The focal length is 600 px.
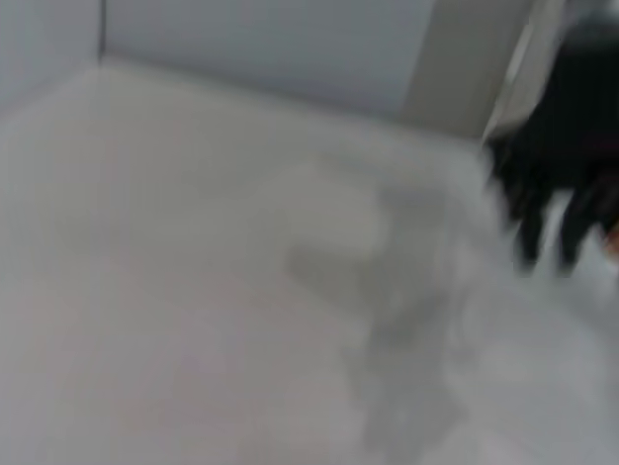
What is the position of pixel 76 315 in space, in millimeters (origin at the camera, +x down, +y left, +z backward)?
(52, 147, -380)

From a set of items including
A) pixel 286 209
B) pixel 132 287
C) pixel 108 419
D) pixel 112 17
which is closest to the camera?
pixel 108 419

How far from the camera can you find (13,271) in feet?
1.328

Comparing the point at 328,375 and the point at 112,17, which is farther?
the point at 112,17

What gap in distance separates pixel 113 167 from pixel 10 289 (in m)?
0.187

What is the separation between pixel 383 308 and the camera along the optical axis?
0.449 m

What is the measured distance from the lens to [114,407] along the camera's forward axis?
0.328 m

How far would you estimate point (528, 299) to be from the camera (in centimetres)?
51.1

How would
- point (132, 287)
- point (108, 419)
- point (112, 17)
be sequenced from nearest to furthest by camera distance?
1. point (108, 419)
2. point (132, 287)
3. point (112, 17)

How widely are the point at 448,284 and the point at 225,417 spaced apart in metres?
0.237

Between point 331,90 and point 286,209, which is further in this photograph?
point 331,90

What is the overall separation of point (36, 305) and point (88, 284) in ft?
0.119

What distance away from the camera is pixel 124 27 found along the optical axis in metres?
0.767

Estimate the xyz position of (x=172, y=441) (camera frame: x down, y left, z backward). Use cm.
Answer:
(11.0, 7.2, -31.7)

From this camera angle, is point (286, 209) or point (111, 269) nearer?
point (111, 269)

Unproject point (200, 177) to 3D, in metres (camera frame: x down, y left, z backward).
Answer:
(-0.052, 0.102, -0.563)

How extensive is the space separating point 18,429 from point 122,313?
10.0cm

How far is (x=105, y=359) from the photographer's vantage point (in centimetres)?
35.4

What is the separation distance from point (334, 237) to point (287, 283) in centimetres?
8.4

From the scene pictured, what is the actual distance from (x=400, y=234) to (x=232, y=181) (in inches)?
6.50

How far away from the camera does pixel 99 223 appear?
1.541ft

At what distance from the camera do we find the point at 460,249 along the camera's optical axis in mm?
552

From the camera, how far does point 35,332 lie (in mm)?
362
